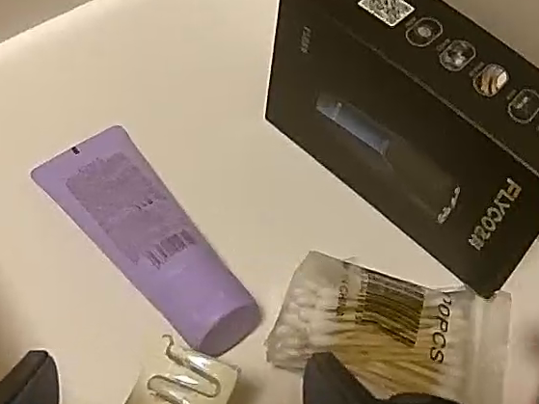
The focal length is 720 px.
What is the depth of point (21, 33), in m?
0.348
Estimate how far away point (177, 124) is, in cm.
32.2
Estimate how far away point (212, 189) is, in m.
0.305
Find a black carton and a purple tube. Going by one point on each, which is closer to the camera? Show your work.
Black carton: pixel (457, 138), depth ≈ 23.4 cm
Purple tube: pixel (98, 181), depth ≈ 29.2 cm
Depths: 23.4 < 29.2
Answer: black carton
